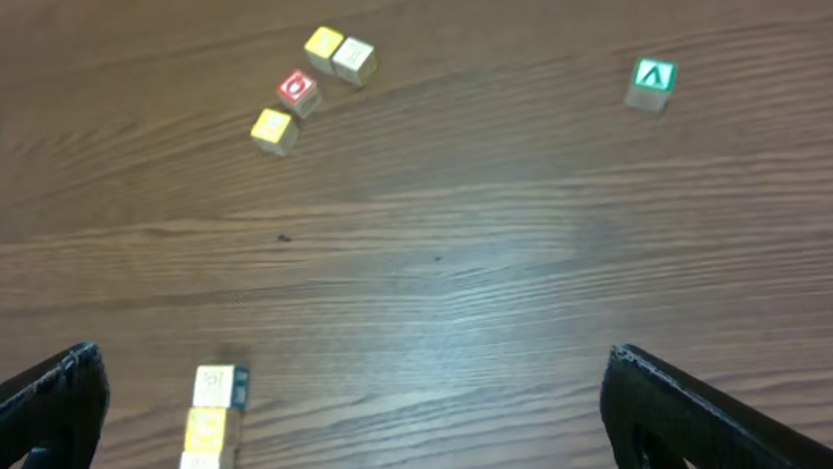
the printed pale block at pixel 220,382 vertical misalignment, end effector frame: Down 9.1 inches
sideways move to the yellow block at pixel 214,422: Left 4.1 inches
jaw tips to the printed pale block at pixel 220,382 forward along the tool axis: 8.7 inches
